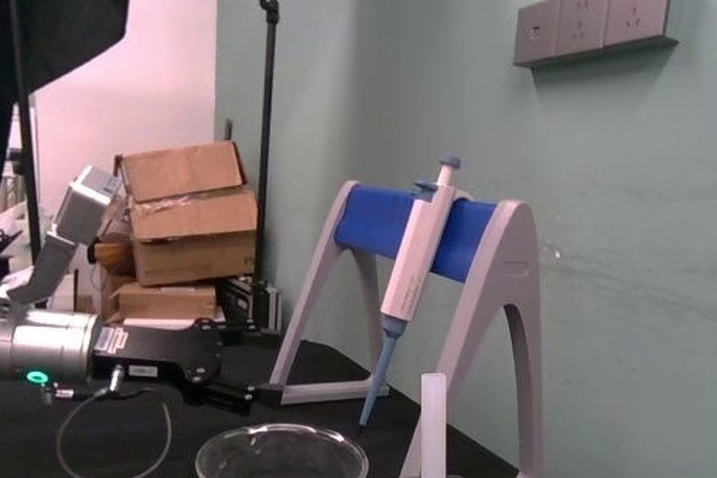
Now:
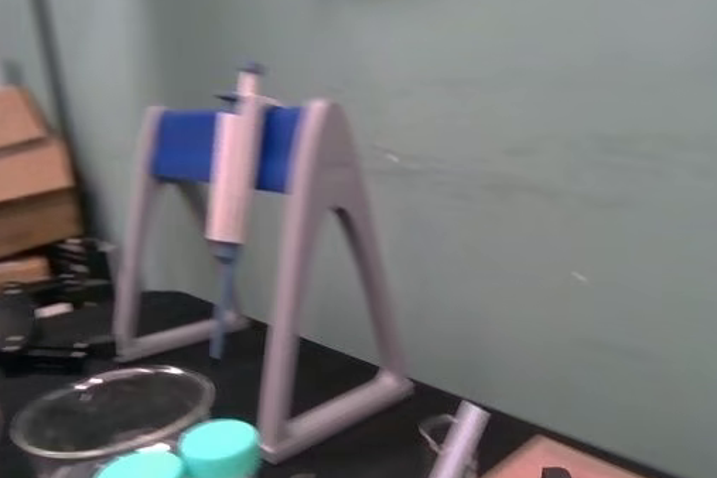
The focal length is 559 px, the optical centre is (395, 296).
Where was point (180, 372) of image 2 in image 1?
[341, 439]
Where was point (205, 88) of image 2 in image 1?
[391, 165]
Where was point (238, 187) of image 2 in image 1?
[416, 268]
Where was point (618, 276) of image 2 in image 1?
out of view
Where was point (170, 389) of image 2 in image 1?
[330, 454]
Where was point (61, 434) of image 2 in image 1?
[229, 473]
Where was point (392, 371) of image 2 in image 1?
[531, 476]
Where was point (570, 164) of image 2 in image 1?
out of view
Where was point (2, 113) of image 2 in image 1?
[214, 163]
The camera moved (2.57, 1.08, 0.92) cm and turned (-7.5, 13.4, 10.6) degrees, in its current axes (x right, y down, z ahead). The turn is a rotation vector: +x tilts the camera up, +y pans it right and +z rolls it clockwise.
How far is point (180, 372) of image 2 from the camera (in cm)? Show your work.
In image 1: (341, 439)
Lens distortion: small
Corrected for the turn = (341, 439) rotated by (7.5, -13.4, -10.6) degrees = (229, 388)
Shift in x = 229 − 180 = 49 px
Pixels from centre = 229 − 395 = -166 px
Depth = (focal length × move right − pixels from centre × move ahead) / shift = (559 × 2.57 − (-166) × 0.92) / 49 = (1436.63 − (-152.72)) / 49 = 1589.35 / 49 = 32.4 cm
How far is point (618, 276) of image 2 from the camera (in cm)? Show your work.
In image 1: out of view, so can't triangulate
Depth by eye ≈ 67.5 cm
